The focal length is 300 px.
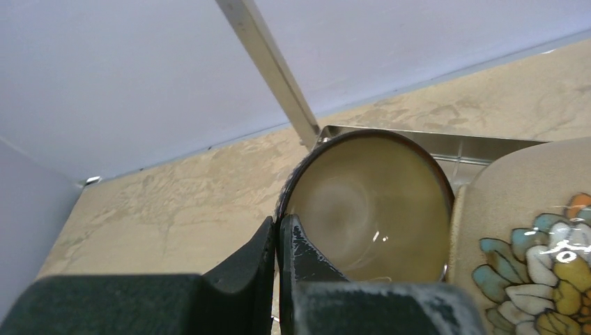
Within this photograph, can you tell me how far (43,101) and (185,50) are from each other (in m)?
0.235

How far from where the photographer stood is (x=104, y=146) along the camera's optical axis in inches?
19.14

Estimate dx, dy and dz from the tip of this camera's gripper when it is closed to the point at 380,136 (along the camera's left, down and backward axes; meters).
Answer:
(-0.048, -0.042, -0.004)

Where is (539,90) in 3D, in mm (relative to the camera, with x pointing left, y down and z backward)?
(-241, -80, -298)

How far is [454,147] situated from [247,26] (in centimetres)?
20.6

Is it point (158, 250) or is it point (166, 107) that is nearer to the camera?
point (158, 250)

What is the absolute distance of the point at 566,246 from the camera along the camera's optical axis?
101 millimetres

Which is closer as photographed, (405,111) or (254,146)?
(405,111)

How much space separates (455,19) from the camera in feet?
1.090

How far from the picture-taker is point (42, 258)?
0.476 meters

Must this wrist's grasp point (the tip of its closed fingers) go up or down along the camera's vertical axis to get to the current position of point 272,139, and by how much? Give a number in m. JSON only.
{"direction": "up", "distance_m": 0.066}

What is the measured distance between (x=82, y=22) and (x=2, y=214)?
32.8cm

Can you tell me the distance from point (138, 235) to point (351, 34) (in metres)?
0.370

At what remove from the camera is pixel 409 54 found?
36.5 cm

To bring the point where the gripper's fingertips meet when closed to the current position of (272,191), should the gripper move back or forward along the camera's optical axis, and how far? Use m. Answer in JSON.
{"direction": "forward", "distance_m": 0.203}

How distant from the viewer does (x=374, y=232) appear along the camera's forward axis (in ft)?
0.528

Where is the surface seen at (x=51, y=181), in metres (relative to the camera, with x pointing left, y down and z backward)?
(0.438, 0.020, -0.520)

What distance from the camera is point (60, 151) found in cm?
49.5

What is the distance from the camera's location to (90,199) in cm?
48.7

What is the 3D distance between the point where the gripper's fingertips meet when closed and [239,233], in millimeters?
199

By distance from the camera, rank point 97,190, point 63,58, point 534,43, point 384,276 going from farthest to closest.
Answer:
point 97,190 → point 63,58 → point 534,43 → point 384,276

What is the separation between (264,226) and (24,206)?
0.548 m

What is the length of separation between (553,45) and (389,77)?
0.574 ft

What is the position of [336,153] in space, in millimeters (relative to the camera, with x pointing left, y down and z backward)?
(-18, -8, -147)

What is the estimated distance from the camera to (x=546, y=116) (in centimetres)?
27.9

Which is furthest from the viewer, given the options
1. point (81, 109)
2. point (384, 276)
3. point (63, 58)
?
point (81, 109)

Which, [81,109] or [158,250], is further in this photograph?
[81,109]
